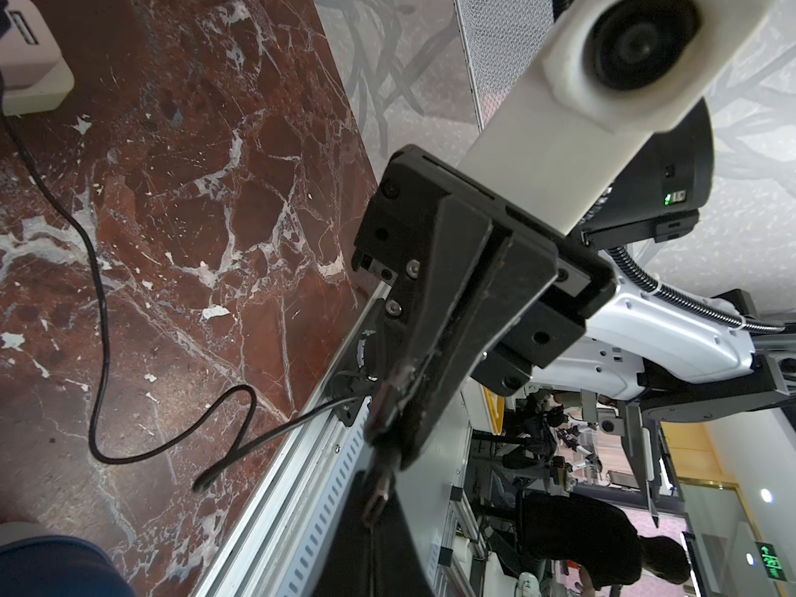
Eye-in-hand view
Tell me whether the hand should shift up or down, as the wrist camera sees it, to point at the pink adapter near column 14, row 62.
up
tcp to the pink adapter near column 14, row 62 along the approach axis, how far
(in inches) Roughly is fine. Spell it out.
five inches
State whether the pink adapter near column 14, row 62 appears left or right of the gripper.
left
